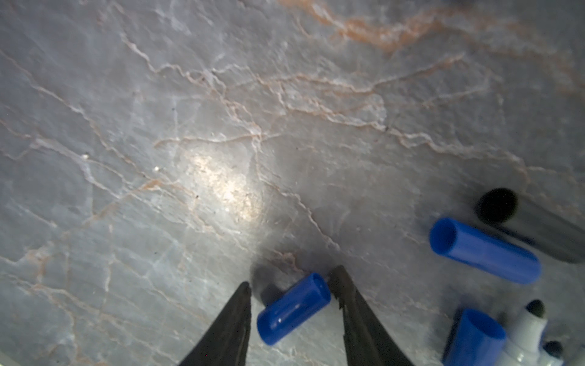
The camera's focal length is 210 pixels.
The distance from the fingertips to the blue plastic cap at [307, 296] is 0.013 m.
